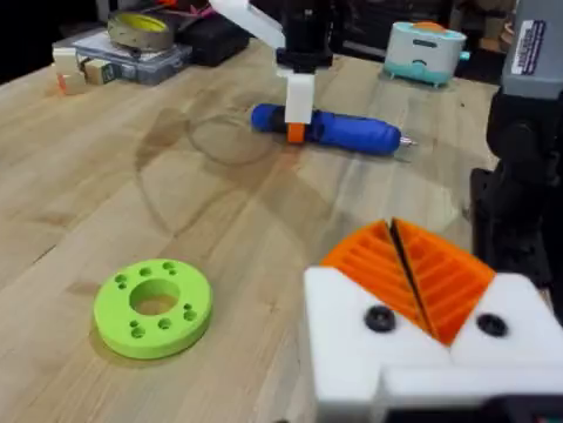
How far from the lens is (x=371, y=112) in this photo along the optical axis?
695 mm

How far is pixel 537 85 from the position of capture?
38.0cm

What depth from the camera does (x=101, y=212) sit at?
438 millimetres

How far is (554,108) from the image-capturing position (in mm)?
381

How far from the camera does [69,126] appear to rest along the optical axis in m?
0.574

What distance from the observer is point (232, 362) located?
1.030ft

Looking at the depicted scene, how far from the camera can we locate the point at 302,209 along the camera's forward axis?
470 mm

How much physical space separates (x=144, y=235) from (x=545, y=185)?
39.0cm

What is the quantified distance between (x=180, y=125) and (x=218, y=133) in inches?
2.26

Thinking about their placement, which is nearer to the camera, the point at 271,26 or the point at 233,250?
the point at 233,250

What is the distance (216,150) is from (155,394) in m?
0.332

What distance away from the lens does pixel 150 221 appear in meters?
0.432

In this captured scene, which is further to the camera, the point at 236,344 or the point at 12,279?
the point at 12,279

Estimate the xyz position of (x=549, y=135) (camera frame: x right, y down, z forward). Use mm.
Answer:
(247, -70, 391)

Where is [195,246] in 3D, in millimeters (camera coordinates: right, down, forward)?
(-82, 33, 409)

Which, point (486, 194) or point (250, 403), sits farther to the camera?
point (486, 194)

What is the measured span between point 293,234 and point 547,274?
244 mm
